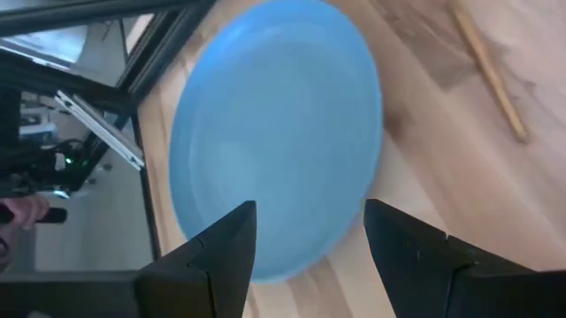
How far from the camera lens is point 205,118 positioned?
1.110 ft

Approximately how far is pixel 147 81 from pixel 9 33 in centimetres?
15.8

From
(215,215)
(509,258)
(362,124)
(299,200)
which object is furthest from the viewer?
(215,215)

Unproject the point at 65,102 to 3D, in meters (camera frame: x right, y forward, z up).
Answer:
(-0.317, 0.409, 0.083)

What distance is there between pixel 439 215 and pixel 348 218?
57 mm

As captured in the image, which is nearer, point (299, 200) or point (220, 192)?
point (299, 200)

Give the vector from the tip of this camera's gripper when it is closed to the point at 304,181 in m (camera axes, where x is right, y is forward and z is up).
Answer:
(0.007, 0.128, 0.001)

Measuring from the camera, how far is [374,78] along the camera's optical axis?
198 mm

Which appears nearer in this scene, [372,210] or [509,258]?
[372,210]

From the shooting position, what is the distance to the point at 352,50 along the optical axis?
8.48 inches

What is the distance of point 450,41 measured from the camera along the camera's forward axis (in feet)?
0.608

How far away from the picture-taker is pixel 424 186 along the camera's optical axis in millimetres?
184

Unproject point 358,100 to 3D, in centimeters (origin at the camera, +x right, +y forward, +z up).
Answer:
(5.6, 21.4, 4.5)

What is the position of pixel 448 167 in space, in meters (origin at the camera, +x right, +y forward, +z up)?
(0.103, 0.176, -0.005)

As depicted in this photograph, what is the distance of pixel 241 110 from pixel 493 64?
0.709 feet

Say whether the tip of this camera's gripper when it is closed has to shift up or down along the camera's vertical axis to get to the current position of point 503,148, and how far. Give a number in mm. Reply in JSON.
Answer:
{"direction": "up", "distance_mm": 25}

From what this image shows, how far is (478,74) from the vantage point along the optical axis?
0.567 ft

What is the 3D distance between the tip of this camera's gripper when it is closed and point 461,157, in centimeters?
11.9

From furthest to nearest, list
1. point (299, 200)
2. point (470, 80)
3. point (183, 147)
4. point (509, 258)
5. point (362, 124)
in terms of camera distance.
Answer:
point (183, 147) > point (299, 200) > point (362, 124) > point (470, 80) > point (509, 258)

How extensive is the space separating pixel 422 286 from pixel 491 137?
13.6 cm

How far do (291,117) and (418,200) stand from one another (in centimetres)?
12.7

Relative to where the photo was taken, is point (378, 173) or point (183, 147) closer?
point (378, 173)

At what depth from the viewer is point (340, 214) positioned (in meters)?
0.207

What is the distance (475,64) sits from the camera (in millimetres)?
175

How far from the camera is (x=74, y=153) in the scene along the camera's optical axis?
0.574 meters

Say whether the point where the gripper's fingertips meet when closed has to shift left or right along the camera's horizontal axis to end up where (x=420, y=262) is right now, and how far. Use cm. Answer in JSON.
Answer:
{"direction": "right", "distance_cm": 2.3}

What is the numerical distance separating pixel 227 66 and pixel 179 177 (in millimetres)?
138
